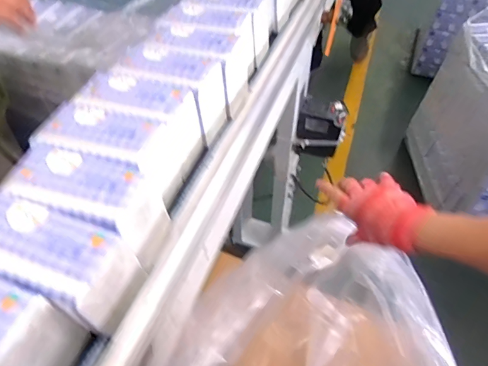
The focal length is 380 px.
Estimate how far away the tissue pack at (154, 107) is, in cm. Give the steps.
Edges: (97, 72), (202, 150)
Real span ≈ 15.0 cm
Span in pixels = sqrt((202 - 97)^2 + (150 - 72)^2) = 131 px
Distance = focal length * real span / span in pixels = 380 * 15.0 / 131 = 43.5 cm
